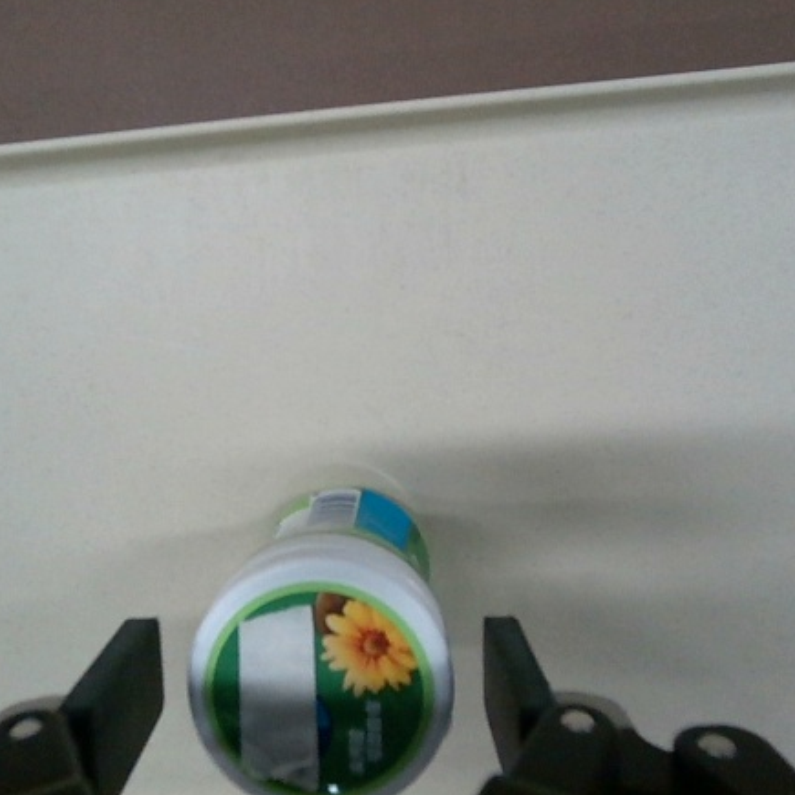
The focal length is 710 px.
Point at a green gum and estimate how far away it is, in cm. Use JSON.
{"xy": [322, 688], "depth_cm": 14.4}
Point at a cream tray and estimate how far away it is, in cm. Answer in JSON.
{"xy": [688, 322], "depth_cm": 21.6}
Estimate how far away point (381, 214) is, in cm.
21.8
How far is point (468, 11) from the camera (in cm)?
21.4
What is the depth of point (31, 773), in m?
0.09
